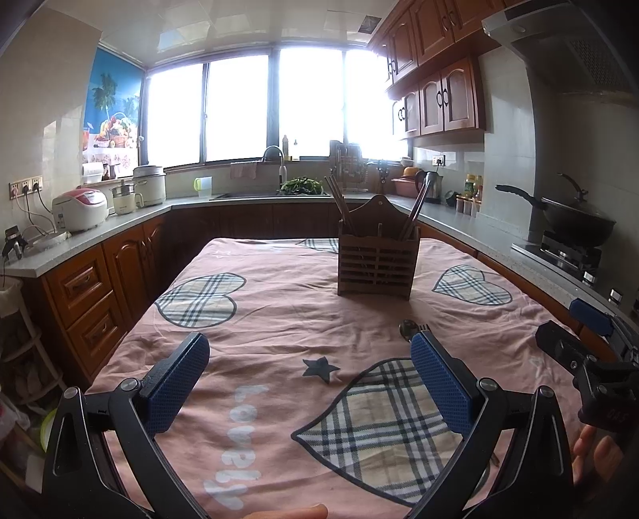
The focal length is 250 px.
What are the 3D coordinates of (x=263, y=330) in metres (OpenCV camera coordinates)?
(-0.065, 0.101, 0.350)

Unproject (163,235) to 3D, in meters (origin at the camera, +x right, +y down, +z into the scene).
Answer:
(-0.921, -0.172, 1.390)

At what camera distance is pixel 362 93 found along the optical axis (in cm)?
191.2

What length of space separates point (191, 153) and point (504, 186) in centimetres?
239.3

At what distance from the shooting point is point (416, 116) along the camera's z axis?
1.397m

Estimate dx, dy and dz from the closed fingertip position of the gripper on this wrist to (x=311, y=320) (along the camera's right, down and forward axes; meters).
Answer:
(0.007, 0.057, 0.251)

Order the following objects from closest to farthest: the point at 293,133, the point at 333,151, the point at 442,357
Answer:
1. the point at 442,357
2. the point at 333,151
3. the point at 293,133

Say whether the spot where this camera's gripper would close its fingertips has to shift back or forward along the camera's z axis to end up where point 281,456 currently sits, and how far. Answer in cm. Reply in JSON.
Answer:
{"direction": "forward", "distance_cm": 3.7}

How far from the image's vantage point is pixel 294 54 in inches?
68.22

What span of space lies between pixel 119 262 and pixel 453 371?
1298 millimetres

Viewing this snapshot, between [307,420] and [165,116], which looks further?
[165,116]

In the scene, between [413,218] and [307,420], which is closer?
[307,420]

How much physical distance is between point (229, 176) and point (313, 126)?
88.4 cm

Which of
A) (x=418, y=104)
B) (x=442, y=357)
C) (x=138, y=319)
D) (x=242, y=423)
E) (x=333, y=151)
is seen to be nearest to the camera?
(x=442, y=357)

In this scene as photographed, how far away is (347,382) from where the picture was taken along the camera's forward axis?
261mm

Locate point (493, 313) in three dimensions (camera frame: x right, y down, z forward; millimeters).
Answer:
(347, 96, 356)

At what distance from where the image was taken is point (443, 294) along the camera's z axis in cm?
45.0

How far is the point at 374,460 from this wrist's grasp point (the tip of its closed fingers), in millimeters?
156

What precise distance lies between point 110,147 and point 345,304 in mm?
2236

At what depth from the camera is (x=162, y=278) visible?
1.370 metres

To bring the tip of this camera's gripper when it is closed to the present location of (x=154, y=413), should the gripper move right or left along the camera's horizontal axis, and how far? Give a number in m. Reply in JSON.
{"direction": "left", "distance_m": 0.049}

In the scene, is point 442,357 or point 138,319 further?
point 138,319

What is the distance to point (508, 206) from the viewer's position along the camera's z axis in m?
0.782

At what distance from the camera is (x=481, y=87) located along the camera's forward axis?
0.737 meters

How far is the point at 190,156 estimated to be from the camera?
6.633 ft

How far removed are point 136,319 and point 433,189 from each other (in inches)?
78.85

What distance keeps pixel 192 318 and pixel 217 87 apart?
237.9cm
